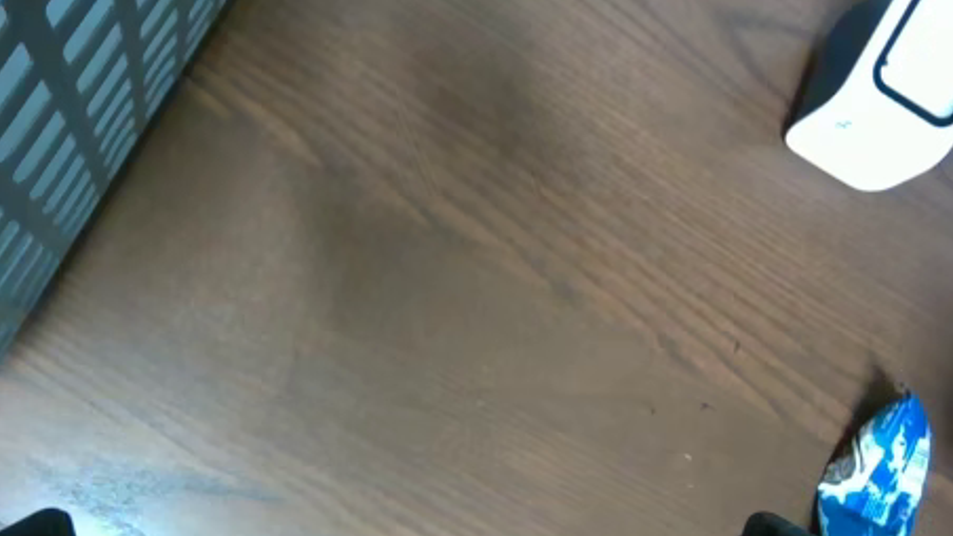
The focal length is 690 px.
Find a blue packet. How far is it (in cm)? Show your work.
Location: (871, 484)
Endpoints: (842, 456), (919, 495)
Size in the image = sqrt((919 - 842)^2 + (495 - 456)^2) = 86 px
Real size: about 5.9 cm
Distance from the camera = focal length * real size / size in the image = 690 * 5.9 / 86 = 47.3 cm
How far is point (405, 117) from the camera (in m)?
0.43
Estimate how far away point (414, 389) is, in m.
0.41
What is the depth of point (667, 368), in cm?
44.8
